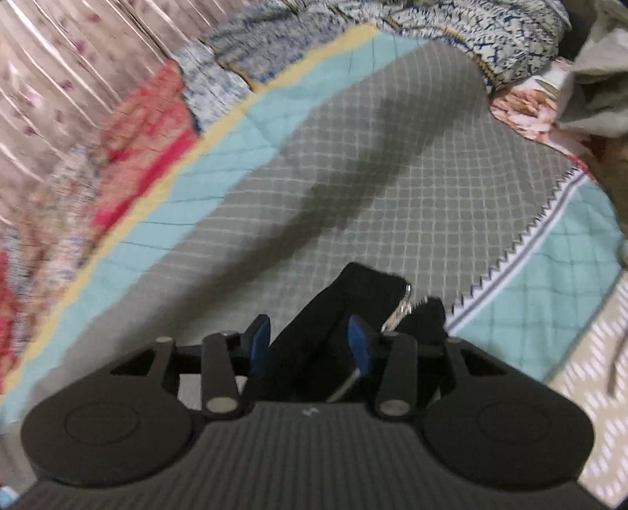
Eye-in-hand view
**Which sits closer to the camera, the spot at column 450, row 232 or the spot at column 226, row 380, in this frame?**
The spot at column 226, row 380

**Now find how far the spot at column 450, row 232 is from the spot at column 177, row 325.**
26.5 centimetres

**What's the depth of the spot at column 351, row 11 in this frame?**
38.0 centimetres

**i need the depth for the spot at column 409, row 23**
29.5 centimetres

